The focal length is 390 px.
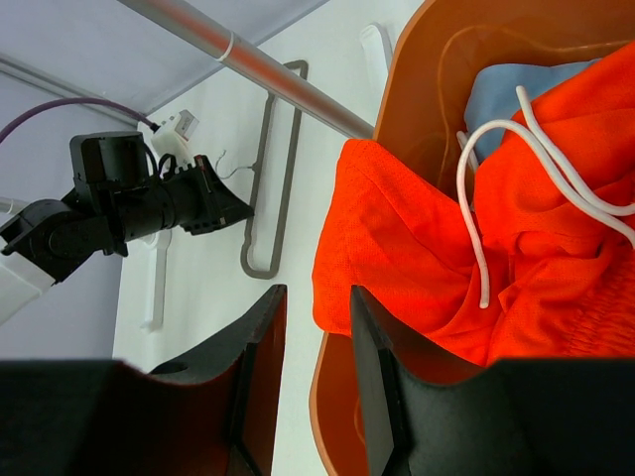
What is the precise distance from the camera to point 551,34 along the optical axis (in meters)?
0.308

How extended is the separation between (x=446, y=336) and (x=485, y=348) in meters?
0.027

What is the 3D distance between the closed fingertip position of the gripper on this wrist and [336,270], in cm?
13.3

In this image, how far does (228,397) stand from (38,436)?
32 mm

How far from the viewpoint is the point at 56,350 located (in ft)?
2.561

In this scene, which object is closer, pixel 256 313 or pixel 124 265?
pixel 256 313

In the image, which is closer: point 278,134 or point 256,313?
point 256,313

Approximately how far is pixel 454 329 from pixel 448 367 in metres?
0.213

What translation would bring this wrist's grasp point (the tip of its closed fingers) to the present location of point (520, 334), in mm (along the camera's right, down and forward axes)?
(126, 39, 92)

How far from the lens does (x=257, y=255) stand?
1.953 feet

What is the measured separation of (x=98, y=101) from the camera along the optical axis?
2.905ft

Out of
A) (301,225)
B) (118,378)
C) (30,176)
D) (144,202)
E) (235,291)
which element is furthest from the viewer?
(30,176)

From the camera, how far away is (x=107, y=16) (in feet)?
2.165

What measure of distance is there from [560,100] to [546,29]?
0.314 feet

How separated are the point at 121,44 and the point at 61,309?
544 millimetres

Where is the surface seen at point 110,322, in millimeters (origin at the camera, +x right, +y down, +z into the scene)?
(-477, 182, 871)

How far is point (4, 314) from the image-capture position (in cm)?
37.0

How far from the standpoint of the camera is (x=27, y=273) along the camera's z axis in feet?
1.202

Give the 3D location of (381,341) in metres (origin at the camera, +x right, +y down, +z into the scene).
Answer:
(0.014, 0.023, 0.090)

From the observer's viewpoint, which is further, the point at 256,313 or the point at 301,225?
the point at 301,225

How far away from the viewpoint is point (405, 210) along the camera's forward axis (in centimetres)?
29.4

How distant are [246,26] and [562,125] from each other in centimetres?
60.9

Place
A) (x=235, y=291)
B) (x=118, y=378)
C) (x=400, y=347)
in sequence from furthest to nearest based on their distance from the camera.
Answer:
(x=235, y=291)
(x=400, y=347)
(x=118, y=378)

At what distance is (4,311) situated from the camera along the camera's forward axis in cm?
36.8

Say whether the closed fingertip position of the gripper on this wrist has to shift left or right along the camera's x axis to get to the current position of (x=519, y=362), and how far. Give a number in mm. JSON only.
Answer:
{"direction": "right", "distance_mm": 19}

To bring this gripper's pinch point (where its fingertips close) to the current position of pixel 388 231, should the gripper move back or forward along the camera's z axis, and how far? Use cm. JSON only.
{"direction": "forward", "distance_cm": 14.0}

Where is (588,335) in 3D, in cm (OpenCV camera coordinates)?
(15.8, 5.5, 22.8)
